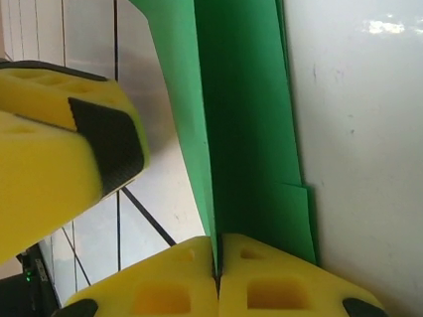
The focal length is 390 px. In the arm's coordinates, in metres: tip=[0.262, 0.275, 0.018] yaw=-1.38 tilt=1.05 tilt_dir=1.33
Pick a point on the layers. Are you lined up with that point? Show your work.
Layers: at (230, 69)
Going straight down, the gripper lands at: (253, 247)
Error right in the image ≈ -0.003 m
Error up in the image ≈ 0.044 m
Image right, in the arm's axes = (cos(yaw), sin(yaw)) = (cos(-1.38), sin(-1.38)) = (0.190, -0.982)
Image up, in the arm's axes = (-sin(yaw), cos(yaw)) = (0.982, 0.190)
Move = error right × image right + error up × image up = -0.003 × (0.190, -0.982) + 0.044 × (0.982, 0.190) = (0.043, 0.011) m
Goal = tip + move = (0.262, 0.275) + (0.043, 0.011) = (0.305, 0.286) m
Distance to move = √(0.043² + 0.011²) = 0.044 m
Lined up (within 0.02 m)? 0.044 ≥ 0.02, so no
